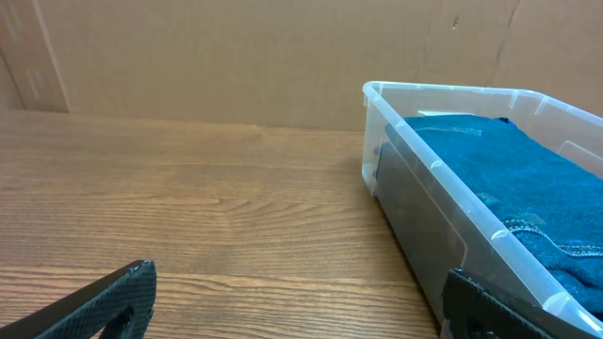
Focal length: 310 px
Query: I want to know the distance between the gripper fingertips and the jeans @ [539, 192]. Use cm.
Result: 25.4 cm
